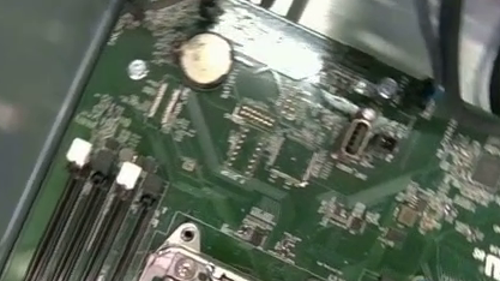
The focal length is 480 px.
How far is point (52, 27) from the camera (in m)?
0.15
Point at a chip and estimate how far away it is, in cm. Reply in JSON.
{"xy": [489, 169], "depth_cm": 19.1}
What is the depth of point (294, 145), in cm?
19.2
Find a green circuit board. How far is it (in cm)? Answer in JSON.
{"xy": [289, 210], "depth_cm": 19.3}
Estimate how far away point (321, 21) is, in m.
0.20
